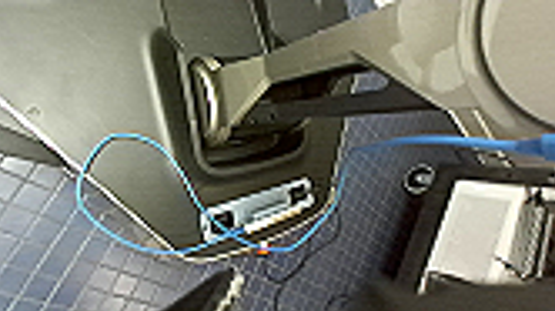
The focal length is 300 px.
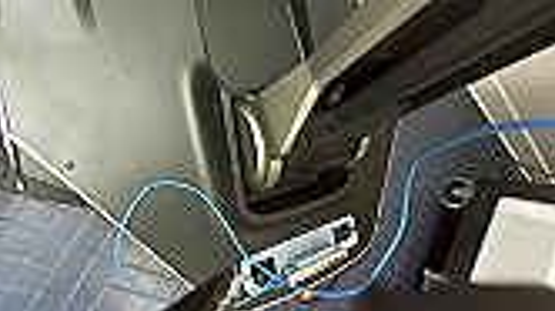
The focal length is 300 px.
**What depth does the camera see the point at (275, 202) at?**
46.0 centimeters

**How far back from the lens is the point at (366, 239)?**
53.3 centimeters

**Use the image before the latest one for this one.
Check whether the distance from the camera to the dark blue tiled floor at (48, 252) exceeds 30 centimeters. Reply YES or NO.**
YES

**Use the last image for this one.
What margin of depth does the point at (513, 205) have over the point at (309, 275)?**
56.1 centimeters

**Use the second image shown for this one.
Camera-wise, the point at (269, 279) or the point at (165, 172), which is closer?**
The point at (165, 172)

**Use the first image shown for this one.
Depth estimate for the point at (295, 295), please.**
101.4 centimeters

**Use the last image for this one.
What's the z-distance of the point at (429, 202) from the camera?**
126.1 centimeters

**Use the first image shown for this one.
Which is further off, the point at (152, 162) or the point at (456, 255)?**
The point at (456, 255)

